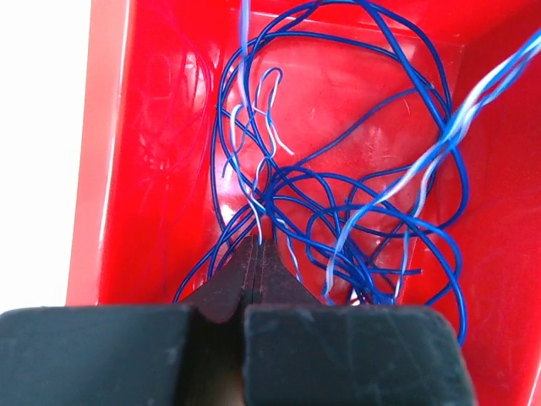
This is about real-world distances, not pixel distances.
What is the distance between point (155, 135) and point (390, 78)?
0.351 ft

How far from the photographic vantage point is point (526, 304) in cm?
11.0

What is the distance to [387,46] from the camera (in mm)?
147

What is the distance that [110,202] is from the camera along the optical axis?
88mm

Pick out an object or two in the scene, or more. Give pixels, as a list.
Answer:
- cables (338, 220)
- red bin (144, 127)

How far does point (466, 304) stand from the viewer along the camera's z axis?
13.1cm

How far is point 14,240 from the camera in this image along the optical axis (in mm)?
158

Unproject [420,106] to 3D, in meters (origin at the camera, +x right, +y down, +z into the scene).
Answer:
(0.067, -0.046, 0.149)

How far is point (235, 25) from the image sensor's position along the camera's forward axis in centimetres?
14.4

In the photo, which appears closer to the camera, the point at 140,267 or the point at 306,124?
the point at 140,267

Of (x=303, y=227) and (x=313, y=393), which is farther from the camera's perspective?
(x=303, y=227)

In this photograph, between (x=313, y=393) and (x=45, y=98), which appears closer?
(x=313, y=393)

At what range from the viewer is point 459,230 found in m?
0.139

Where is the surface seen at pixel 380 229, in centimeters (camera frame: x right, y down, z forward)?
(5.0, 1.0, 15.4)

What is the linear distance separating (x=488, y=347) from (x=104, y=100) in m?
0.149

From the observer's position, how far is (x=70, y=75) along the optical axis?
0.145m

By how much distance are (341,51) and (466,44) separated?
5.3 cm

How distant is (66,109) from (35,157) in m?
0.027
